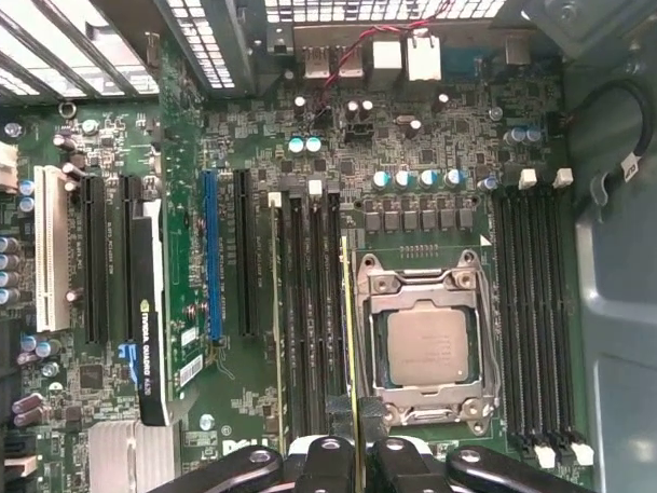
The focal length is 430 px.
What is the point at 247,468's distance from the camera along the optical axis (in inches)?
3.60

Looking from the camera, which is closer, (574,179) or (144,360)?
(144,360)

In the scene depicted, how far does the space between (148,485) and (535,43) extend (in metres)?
0.31

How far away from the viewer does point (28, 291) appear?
0.742 ft

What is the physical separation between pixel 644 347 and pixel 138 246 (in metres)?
0.23

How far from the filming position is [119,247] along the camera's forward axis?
233 mm

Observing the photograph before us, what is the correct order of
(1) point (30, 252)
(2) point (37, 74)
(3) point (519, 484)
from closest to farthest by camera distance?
1. (3) point (519, 484)
2. (2) point (37, 74)
3. (1) point (30, 252)

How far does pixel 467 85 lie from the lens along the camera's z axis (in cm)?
24.7

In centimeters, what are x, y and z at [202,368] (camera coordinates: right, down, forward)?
(-6.1, 5.9, 20.6)

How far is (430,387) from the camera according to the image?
23.0 centimetres

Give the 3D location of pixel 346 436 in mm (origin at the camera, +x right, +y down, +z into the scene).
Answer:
(5, 56, 125)

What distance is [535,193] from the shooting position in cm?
23.4

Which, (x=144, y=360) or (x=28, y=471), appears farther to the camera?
(x=28, y=471)

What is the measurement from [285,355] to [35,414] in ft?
0.45

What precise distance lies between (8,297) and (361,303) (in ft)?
0.62

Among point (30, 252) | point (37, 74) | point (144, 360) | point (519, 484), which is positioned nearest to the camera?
point (519, 484)

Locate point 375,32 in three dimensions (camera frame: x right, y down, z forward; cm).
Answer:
(2.4, -10.7, 21.5)

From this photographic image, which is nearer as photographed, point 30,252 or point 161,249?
point 161,249

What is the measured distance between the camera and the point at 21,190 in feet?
0.74

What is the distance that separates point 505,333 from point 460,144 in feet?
0.36

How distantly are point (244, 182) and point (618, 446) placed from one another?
24.0 cm

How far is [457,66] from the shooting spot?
243mm

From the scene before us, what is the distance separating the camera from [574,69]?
23.8 centimetres
